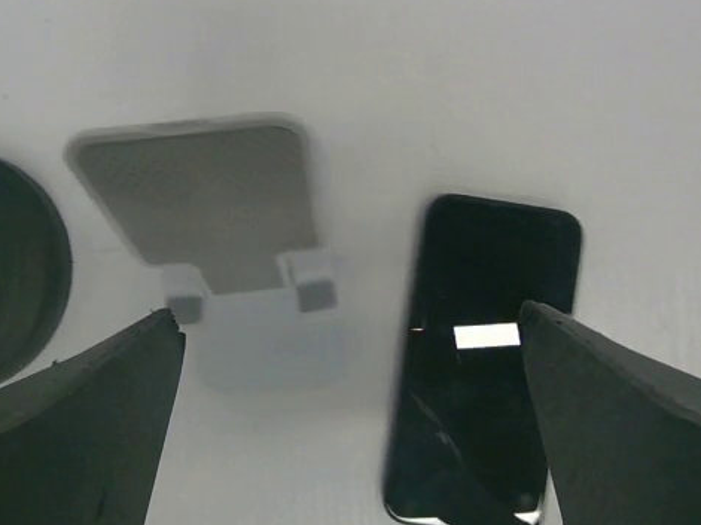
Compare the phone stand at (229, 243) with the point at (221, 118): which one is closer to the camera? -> The phone stand at (229, 243)
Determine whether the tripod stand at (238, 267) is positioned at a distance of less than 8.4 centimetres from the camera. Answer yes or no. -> Tripod stand not visible
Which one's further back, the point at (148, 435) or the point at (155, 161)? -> The point at (155, 161)
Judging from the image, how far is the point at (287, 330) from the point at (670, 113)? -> About 20.4 centimetres
